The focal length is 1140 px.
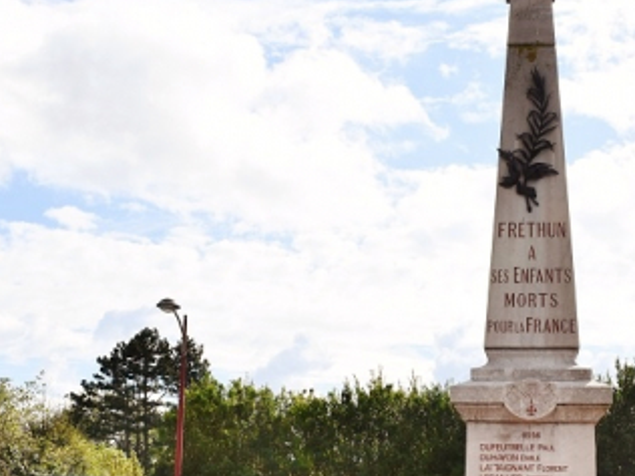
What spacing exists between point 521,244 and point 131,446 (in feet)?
243

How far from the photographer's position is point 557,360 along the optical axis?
734 centimetres

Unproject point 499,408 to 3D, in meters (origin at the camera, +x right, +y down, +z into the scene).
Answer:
(1.15, 1.08, 7.10)

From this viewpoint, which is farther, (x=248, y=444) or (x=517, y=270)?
(x=248, y=444)

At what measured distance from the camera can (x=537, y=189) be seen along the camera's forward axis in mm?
7656

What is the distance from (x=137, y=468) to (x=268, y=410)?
1671 cm

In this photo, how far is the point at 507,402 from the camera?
7062 millimetres

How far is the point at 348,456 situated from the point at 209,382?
647 cm

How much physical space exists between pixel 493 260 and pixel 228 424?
2890 centimetres

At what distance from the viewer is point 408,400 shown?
1343 inches

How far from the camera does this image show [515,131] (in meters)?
7.82

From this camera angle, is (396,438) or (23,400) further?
(23,400)

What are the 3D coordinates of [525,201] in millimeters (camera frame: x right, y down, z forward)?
(1405, -247, 7664)

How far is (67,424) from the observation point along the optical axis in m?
62.2

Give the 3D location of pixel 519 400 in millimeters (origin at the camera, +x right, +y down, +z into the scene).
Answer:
(1265, 1020, 7054)

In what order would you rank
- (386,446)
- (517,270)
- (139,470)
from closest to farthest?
(517,270) < (386,446) < (139,470)

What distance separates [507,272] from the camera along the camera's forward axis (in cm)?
757

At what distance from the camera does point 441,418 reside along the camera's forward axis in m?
33.0

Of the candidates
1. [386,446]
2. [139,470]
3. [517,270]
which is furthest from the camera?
[139,470]

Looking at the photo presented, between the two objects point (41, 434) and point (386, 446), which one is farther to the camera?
point (41, 434)

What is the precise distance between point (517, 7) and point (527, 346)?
7.99 feet

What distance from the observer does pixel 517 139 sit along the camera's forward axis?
7.81 m

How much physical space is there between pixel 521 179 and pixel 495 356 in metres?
1.22
